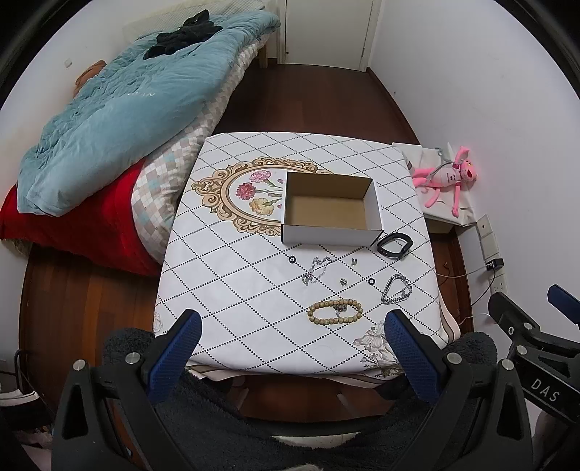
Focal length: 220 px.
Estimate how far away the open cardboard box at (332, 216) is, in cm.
43.7
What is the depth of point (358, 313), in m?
0.372
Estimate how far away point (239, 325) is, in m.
0.361
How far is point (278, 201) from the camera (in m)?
0.468
